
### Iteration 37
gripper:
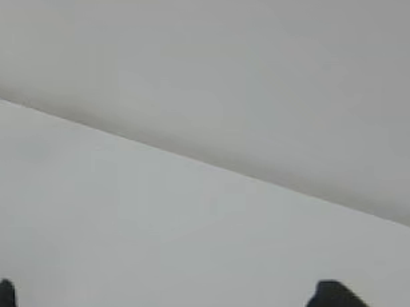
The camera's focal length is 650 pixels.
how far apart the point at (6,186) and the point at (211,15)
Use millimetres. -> about 197 mm
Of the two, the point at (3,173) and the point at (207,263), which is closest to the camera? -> the point at (207,263)

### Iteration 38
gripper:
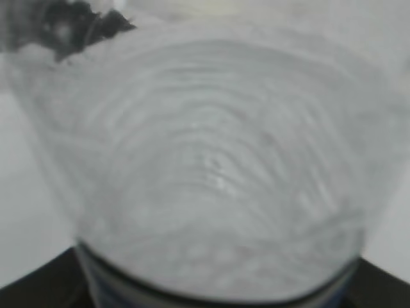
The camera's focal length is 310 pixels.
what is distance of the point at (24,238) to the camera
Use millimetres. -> about 259 mm
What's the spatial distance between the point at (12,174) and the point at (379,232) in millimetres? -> about 347 mm
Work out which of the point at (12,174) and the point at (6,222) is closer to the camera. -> the point at (6,222)
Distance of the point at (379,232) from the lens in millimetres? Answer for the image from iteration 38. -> about 256 mm
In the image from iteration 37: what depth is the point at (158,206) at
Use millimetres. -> about 471 mm

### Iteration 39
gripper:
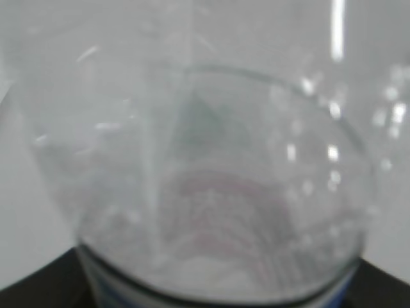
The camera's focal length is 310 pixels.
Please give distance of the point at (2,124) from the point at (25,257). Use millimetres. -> about 204 mm
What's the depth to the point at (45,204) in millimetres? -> about 394 mm

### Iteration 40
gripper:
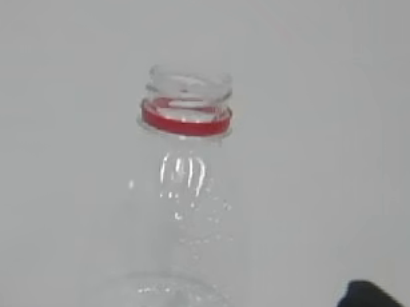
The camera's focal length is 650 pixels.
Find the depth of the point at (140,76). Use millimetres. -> about 365 mm
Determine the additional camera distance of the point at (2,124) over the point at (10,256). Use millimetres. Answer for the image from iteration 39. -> about 101 mm

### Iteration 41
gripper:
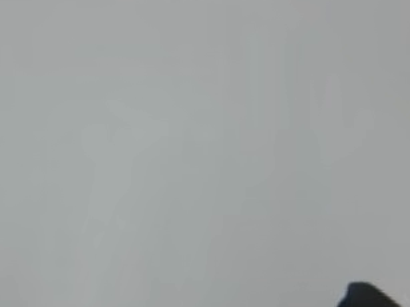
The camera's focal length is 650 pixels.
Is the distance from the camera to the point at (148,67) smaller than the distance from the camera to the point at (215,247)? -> no
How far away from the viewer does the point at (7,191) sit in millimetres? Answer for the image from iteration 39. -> about 404 mm
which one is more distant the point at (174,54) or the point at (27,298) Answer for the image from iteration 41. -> the point at (174,54)
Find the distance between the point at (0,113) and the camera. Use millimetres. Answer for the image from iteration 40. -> about 380 mm
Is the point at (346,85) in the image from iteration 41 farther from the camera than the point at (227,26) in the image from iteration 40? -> yes
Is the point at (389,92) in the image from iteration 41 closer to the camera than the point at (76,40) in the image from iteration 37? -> yes
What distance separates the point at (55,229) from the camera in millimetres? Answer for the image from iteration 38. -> about 266 mm
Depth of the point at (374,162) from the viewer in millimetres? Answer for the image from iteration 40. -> about 369 mm
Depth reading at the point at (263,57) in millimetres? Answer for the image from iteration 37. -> about 483 mm
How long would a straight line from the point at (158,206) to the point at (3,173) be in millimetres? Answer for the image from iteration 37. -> about 122 mm
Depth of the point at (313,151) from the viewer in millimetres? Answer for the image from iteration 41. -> about 427 mm
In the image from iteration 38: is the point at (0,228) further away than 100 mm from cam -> yes
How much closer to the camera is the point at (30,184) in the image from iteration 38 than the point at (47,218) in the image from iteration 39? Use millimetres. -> 72 mm
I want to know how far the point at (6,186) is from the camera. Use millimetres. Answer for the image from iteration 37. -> about 476 mm
